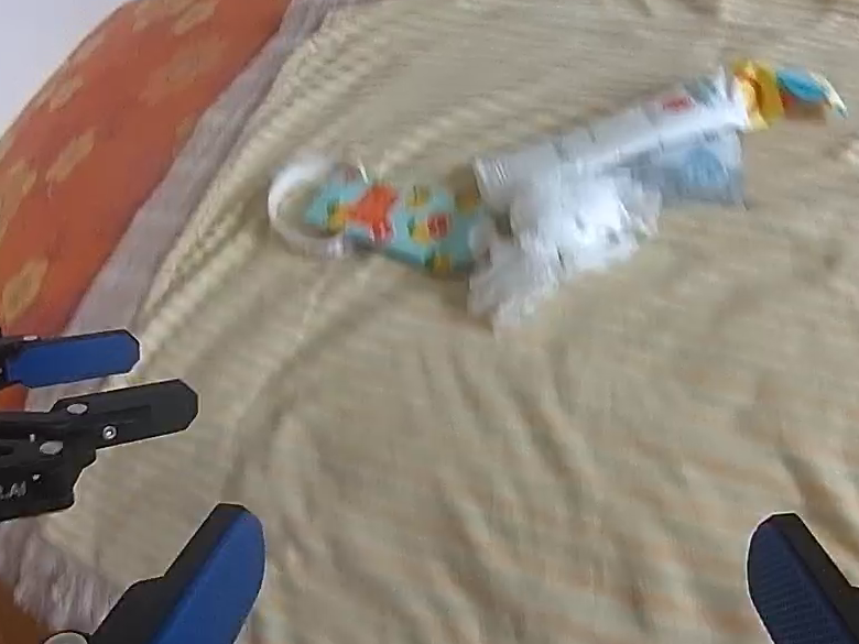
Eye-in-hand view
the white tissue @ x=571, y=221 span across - 5 centimetres
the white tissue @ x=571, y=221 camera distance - 28 centimetres
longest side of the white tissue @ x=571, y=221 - 9 centimetres
